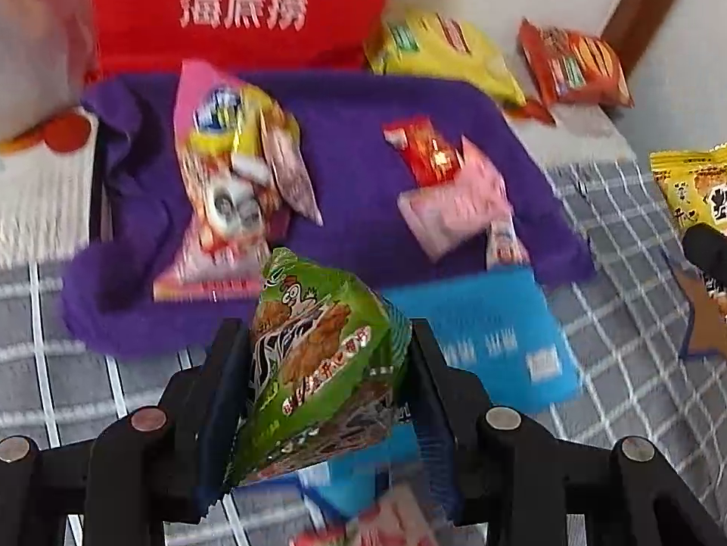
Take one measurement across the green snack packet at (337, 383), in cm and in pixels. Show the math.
Physical span ≈ 3.3 cm
Endpoints: (253, 367), (398, 396)
Span in the image = √((398 - 253)² + (396 - 367)²) = 148 px
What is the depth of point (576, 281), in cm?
34.2
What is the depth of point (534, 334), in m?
0.23
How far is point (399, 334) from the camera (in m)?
0.10
